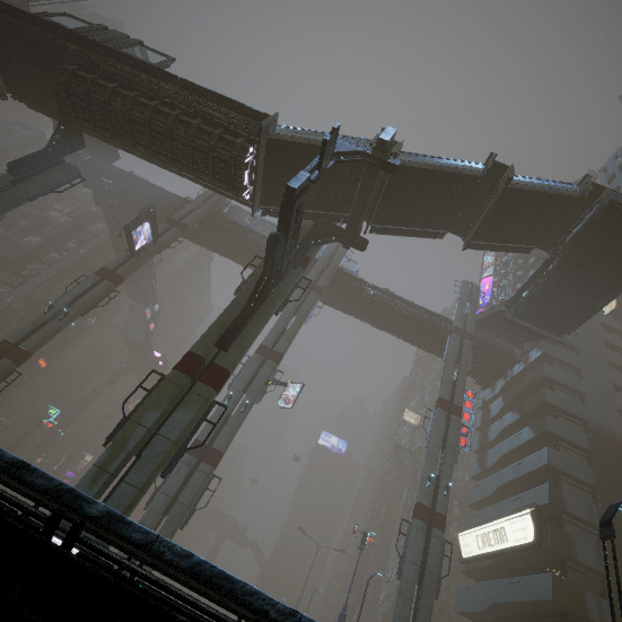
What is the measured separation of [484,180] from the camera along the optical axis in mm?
22402

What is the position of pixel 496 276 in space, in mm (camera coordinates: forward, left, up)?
(60463, -31605, 5987)

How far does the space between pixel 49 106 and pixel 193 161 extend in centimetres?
1152

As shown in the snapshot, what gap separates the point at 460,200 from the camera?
75.3 ft

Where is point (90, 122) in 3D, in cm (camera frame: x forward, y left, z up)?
(2138, 1257, 1081)

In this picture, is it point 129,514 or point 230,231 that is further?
point 230,231

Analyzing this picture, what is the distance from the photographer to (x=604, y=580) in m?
22.8

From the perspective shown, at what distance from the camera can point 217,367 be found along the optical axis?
1595 cm

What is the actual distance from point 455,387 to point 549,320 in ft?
30.9

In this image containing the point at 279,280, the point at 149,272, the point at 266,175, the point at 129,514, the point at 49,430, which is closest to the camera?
the point at 129,514

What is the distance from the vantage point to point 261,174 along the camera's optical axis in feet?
67.8

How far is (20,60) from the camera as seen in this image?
22223 millimetres

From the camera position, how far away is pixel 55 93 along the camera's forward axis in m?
21.5

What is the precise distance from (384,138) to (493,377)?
30785 mm

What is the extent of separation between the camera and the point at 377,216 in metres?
23.0

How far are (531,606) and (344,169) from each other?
102ft

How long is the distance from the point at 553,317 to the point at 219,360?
27094mm

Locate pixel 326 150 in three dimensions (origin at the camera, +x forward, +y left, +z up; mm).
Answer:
(15901, -720, 7014)

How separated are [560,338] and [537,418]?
822cm

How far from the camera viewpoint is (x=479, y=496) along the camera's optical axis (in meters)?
34.3

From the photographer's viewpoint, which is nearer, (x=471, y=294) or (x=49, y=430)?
(x=471, y=294)

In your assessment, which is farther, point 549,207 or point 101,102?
point 549,207

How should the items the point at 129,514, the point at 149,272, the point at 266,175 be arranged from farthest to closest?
the point at 149,272, the point at 266,175, the point at 129,514
